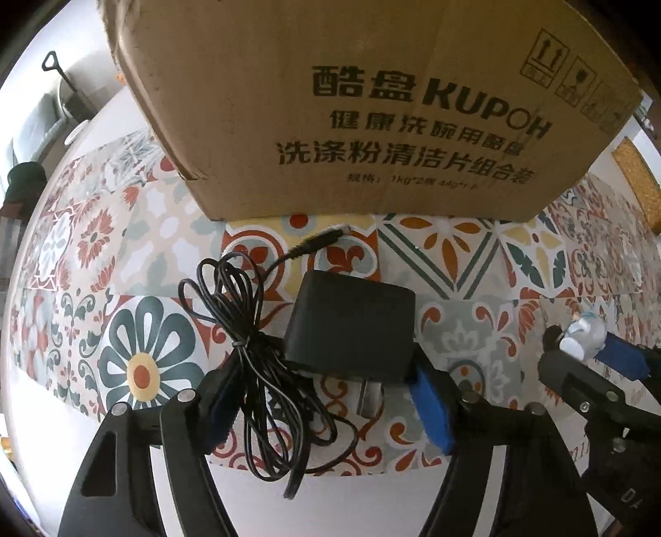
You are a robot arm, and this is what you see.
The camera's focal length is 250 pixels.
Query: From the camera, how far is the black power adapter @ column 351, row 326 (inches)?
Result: about 4.0 inches
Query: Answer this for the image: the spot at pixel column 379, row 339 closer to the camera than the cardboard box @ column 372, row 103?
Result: nope
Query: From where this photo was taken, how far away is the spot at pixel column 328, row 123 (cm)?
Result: about 8.2 centimeters
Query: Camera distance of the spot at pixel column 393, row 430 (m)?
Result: about 0.109 meters
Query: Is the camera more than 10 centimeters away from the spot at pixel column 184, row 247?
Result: yep
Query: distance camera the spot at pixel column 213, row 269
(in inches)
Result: about 5.5 inches
